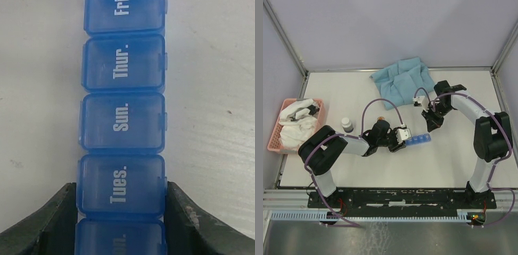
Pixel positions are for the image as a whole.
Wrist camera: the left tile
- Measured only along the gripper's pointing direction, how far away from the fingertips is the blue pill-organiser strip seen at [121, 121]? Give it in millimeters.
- 20 millimeters from the fingertips.
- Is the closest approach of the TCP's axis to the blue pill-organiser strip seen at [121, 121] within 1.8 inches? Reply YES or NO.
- YES
